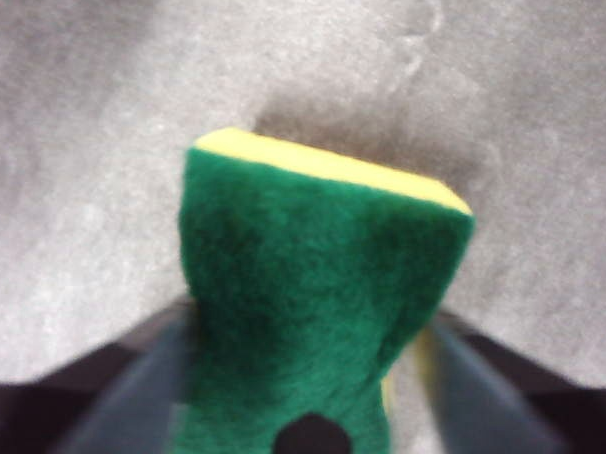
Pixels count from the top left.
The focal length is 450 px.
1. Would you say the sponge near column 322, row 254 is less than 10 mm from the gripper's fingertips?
No.
